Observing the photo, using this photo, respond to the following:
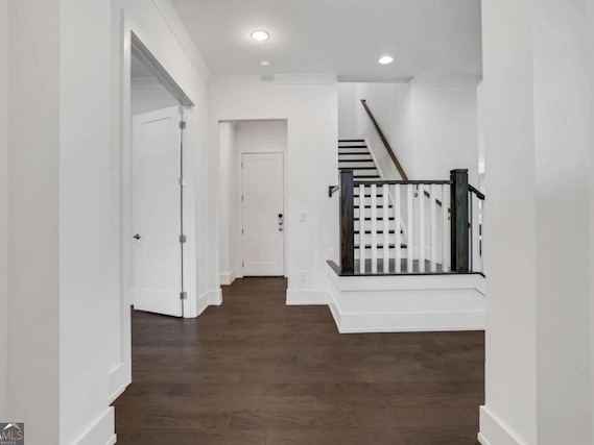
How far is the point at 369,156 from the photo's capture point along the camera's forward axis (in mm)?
6172

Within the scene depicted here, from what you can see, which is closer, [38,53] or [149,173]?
[38,53]

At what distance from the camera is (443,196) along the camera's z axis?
10.6ft

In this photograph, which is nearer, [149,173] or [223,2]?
[223,2]

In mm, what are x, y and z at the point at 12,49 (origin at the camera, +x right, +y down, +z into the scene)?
(-1075, -653, 1174)

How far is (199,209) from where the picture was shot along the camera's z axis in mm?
3667

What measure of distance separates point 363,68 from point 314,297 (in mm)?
2980

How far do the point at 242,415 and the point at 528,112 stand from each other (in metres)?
1.94

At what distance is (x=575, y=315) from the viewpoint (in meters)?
0.83

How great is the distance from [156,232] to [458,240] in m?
3.22

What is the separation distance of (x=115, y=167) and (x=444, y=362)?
269 centimetres

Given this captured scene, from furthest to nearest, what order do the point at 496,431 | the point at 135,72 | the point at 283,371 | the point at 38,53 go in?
the point at 135,72 > the point at 283,371 > the point at 496,431 > the point at 38,53

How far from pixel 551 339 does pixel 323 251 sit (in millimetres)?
3245

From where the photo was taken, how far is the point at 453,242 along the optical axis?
3212mm

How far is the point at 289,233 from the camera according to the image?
4.10m

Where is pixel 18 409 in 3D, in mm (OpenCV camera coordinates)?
(-1043, 699, 1164)

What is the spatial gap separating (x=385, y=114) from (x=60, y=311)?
17.7 feet

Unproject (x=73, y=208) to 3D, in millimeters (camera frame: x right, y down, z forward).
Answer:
(-903, -54, 1261)

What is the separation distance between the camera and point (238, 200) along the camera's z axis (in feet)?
19.4

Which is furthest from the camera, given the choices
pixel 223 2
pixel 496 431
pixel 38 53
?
pixel 223 2

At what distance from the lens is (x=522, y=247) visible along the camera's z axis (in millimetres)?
1249

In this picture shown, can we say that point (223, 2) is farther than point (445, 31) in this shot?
No

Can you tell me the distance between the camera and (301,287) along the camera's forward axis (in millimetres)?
4083
